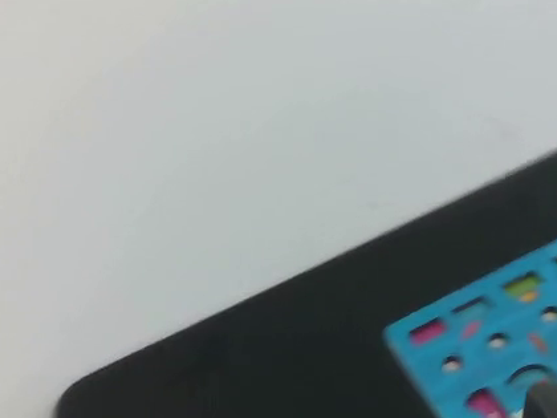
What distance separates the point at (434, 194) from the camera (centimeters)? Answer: 63.9
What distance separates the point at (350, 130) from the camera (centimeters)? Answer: 59.4
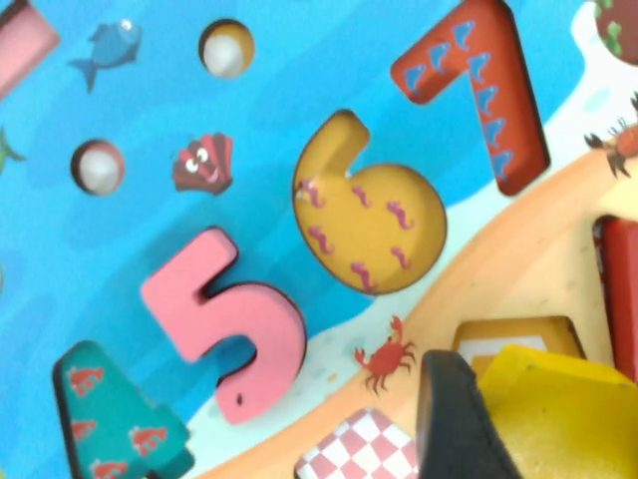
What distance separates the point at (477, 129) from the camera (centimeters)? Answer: 11.8
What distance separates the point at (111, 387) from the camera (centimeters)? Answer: 12.7
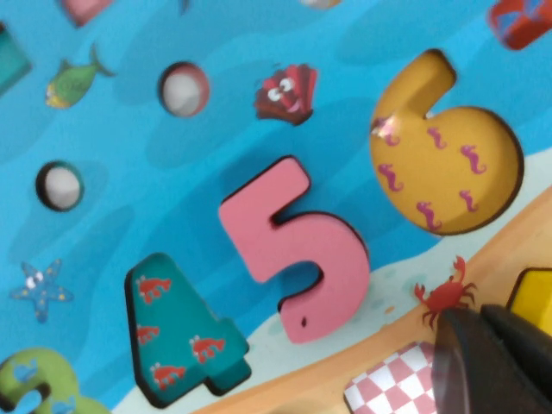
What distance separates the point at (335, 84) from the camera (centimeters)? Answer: 10.8
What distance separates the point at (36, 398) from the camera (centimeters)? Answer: 12.7
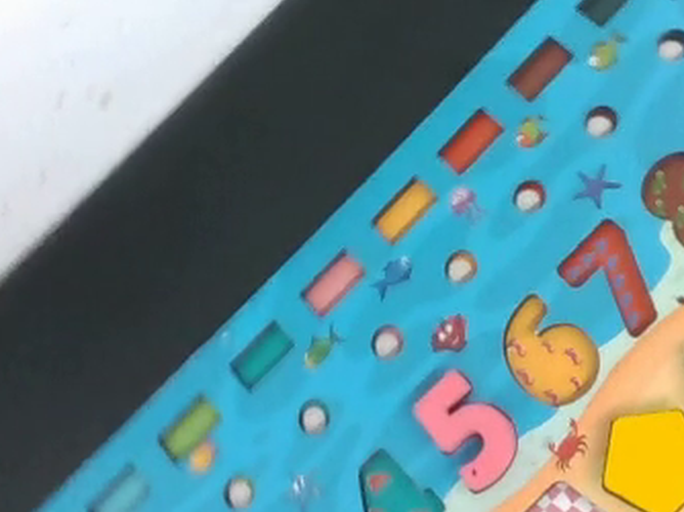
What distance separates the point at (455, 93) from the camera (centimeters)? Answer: 47.6
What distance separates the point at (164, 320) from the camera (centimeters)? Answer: 51.7
